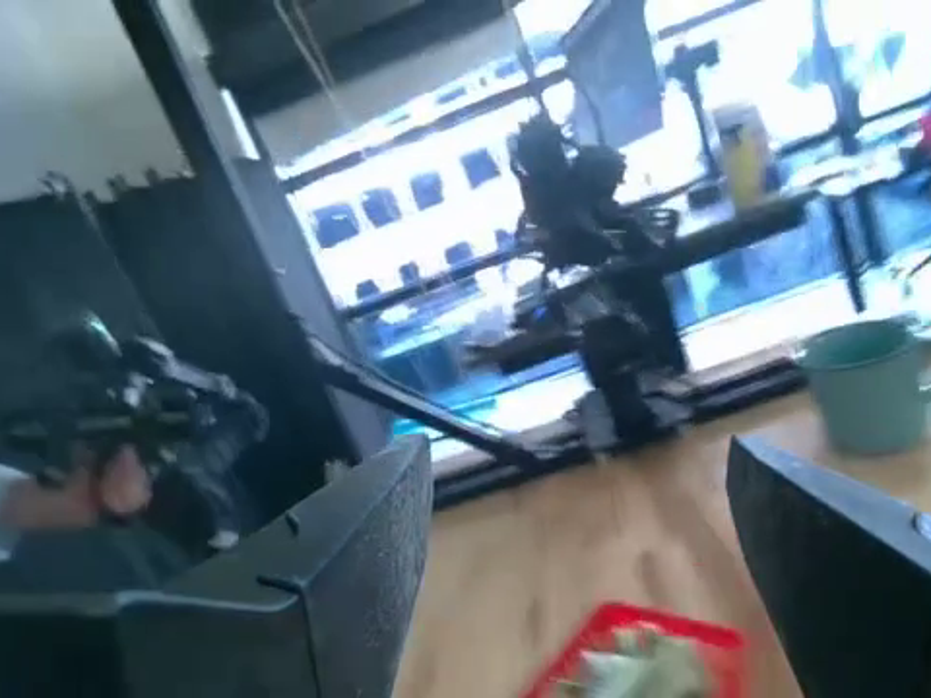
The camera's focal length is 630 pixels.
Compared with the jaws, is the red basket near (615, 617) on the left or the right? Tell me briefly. Going by the photo, right.
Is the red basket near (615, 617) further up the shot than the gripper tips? No.
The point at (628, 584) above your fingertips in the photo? No.
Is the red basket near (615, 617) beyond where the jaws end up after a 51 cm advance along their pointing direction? No
